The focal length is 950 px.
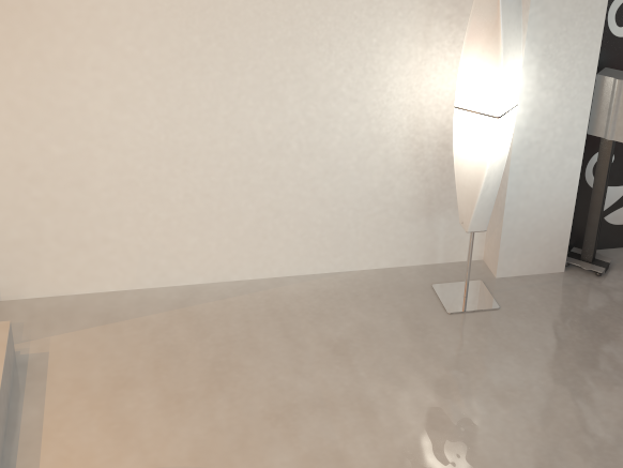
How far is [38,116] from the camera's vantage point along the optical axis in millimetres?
4374

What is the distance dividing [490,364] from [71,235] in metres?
2.09

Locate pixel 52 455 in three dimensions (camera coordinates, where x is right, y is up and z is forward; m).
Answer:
(-1.00, -0.86, 3.81)

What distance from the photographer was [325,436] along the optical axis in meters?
3.92

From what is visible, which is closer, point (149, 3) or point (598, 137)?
point (149, 3)

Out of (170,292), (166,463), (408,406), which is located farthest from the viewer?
(170,292)

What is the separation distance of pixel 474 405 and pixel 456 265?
3.97 ft

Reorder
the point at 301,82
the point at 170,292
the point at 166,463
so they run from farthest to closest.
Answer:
the point at 170,292, the point at 301,82, the point at 166,463

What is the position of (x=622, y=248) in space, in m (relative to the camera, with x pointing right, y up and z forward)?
(1.79, -0.09, 5.36)

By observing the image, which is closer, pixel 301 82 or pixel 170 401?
pixel 170 401

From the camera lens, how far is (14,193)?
4.53 meters

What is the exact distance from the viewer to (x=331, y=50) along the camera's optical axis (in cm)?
448

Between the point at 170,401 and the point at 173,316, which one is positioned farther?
the point at 173,316

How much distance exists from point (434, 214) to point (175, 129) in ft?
4.72

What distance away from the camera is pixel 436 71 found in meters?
4.63

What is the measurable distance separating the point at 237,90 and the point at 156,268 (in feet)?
3.34

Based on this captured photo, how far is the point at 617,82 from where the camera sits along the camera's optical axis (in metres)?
4.59

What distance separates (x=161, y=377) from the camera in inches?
167

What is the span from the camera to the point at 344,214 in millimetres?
4914

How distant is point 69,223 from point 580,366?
2.52 m

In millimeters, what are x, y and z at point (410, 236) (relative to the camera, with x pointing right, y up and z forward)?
(530, -11, 5054)

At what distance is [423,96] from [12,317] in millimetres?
2247

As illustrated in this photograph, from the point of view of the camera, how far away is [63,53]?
426 centimetres
